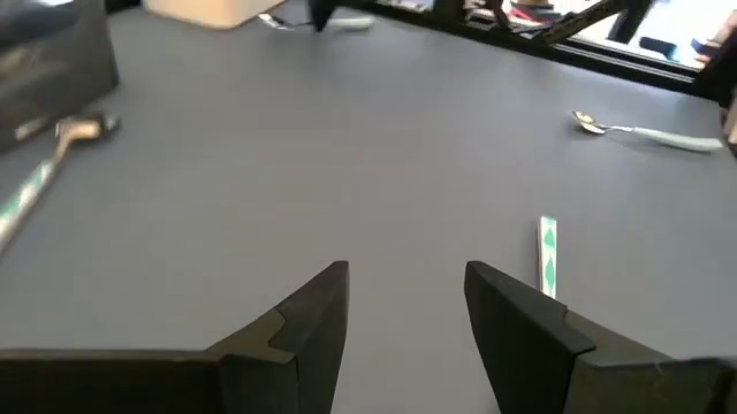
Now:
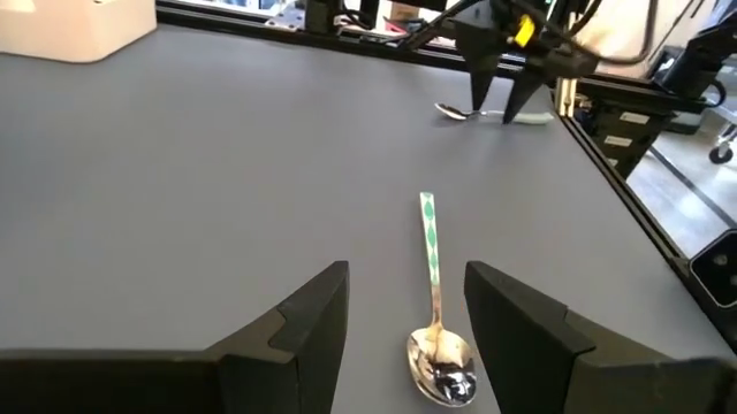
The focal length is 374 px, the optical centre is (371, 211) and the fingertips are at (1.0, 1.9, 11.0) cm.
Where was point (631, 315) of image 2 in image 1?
out of view
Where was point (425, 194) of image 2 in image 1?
[547, 220]
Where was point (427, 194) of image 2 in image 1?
[550, 220]
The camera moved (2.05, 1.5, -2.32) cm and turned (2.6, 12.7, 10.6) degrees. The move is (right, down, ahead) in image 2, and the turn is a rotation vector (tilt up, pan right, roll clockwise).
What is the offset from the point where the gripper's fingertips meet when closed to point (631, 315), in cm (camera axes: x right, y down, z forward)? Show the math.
Same point in image 1: out of view, so can't triangulate
Depth by eye ≈ 25.0 cm
Right of the camera ≈ 17.6 cm
Down from the camera ≈ 7.1 cm
From the fingertips = (right, down, depth) − fingertips = (17.6, 7.1, 25.0) − (1.0, 1.9, 11.0) = (16.6, 5.2, 14.0) cm
Between the fingers? no
